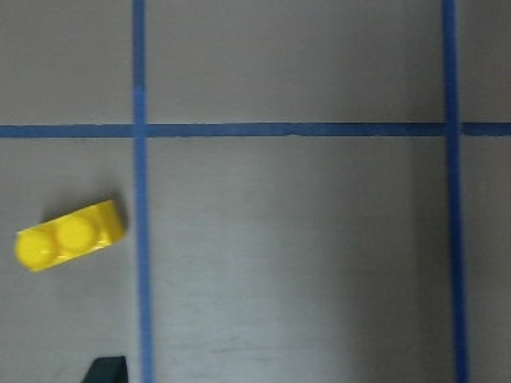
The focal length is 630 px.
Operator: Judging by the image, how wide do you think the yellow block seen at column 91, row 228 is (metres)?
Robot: 0.030 m.
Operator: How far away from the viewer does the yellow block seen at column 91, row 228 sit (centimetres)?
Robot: 44.5 cm.
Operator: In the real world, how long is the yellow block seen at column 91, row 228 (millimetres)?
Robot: 76 mm.
